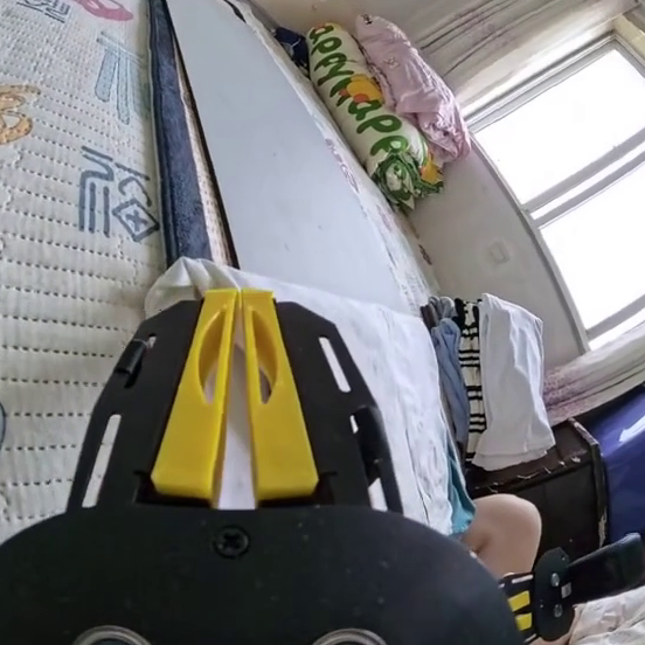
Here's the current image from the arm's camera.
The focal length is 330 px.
Looking at this photo, what's the depth of point (254, 26)?
=> It's about 1.45 m away.
Looking at this photo, what's the depth of point (317, 92)?
=> It's about 2.07 m away.
Looking at this photo, what's the depth of point (263, 0)?
=> It's about 1.85 m away.
Looking at this photo, what's the depth of point (508, 297)?
=> It's about 2.20 m away.
